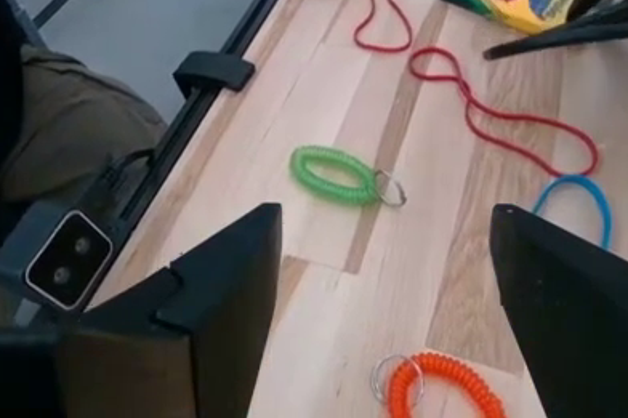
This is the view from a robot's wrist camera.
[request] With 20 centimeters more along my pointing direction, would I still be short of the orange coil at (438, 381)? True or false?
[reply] False
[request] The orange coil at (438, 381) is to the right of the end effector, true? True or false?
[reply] True
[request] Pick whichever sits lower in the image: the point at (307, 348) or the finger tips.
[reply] The point at (307, 348)
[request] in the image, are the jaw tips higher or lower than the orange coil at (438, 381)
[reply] Higher
